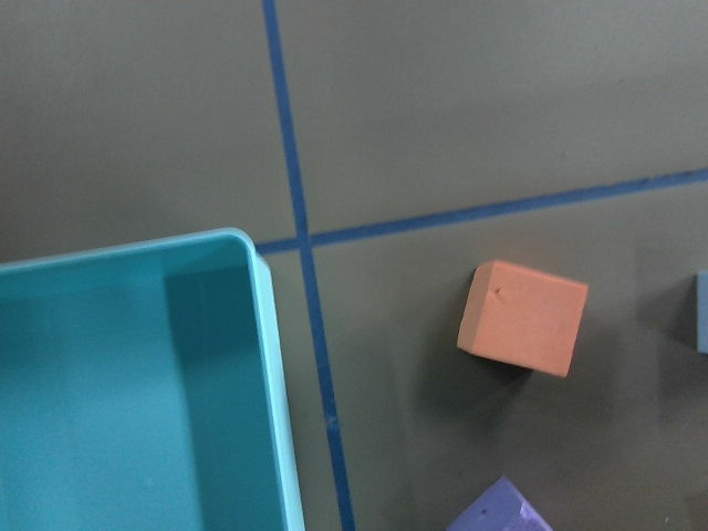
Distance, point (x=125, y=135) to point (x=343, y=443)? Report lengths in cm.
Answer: Approx. 29.7 centimeters
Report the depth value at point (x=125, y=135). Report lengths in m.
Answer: Approx. 0.411 meters
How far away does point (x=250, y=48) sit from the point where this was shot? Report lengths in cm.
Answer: Approx. 41.3 centimeters
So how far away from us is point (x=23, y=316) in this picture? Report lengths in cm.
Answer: Approx. 40.2 centimeters
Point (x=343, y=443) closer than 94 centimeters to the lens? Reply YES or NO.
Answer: YES
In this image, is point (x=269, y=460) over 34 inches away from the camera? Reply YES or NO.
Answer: NO
